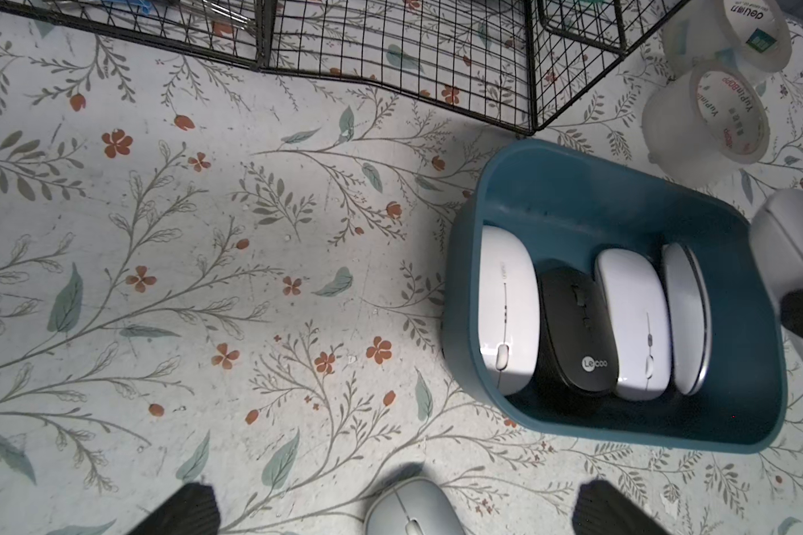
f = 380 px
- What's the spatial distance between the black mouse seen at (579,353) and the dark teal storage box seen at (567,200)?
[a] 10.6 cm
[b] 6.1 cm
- a
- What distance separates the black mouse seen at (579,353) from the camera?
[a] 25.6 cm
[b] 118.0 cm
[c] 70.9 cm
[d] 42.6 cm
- a
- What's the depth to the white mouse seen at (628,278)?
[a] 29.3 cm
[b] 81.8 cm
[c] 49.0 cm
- a
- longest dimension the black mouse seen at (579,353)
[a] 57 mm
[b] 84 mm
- b
